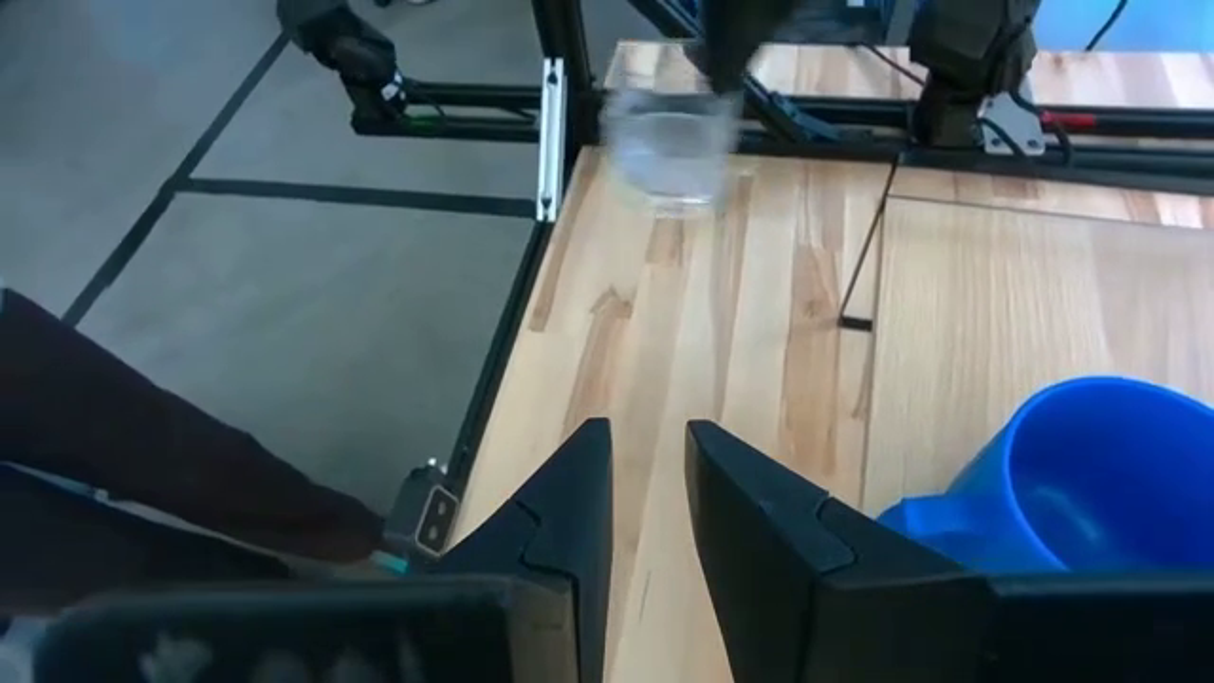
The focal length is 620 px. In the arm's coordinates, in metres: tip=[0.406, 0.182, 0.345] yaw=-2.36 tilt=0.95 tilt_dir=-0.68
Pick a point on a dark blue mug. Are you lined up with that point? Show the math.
Dark blue mug: at (1063, 482)
Where the gripper would land if it went straight down: (700, 667)
Gap right in the image ≈ 0.167 m
Gap up in the image ≈ 0.054 m
Image right, in the arm's axes = (cos(yaw), sin(yaw)) = (cos(-2.36), sin(-2.36)) = (-0.710, -0.704)
Image up, in the arm's axes = (-sin(yaw), cos(yaw)) = (0.704, -0.710)
Move = gap right * image right + gap up * image up = 0.167 * (-0.710, -0.704) + 0.054 * (0.704, -0.710) = (-0.081, -0.156) m
Goal = tip + move = (0.406, 0.182) + (-0.081, -0.156) = (0.325, 0.026) m
Length of the move = sqrt((-0.081)^2 + (-0.156)^2) = 0.176 m
Lined up (within 0.02 m)? 0.176 >= 0.02, so no
